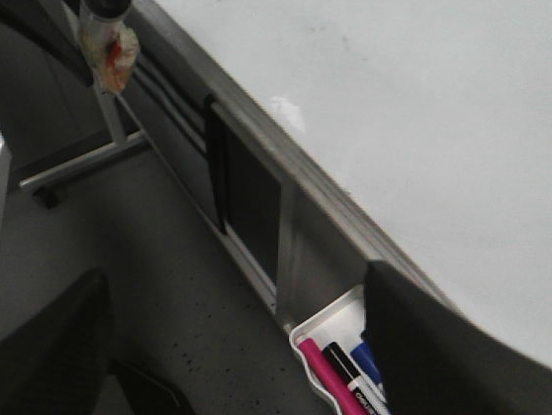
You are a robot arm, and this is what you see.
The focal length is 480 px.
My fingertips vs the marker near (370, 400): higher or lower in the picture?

Higher.

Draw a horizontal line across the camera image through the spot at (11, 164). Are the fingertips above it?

No.

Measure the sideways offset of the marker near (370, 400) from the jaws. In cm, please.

Right 9.6 cm.

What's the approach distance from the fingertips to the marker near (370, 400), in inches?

About 6.6 in.

